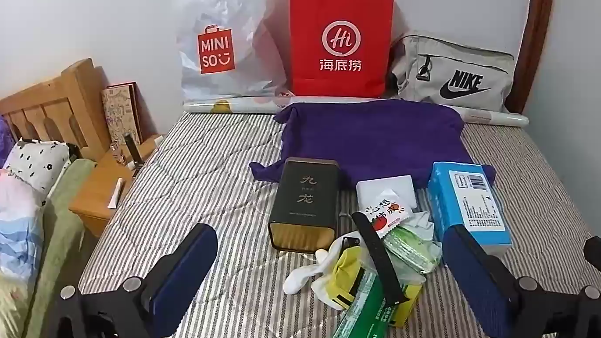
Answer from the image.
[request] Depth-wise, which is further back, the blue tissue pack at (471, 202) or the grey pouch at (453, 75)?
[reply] The grey pouch.
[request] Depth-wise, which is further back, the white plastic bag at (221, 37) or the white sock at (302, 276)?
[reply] The white plastic bag.
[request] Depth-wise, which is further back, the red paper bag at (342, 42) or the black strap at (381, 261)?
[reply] The red paper bag.
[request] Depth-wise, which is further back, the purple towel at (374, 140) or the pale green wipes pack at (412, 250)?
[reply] The purple towel.
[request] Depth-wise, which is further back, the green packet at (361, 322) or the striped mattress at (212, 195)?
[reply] The striped mattress.
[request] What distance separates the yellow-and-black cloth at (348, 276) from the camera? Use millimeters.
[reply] About 270 millimeters.
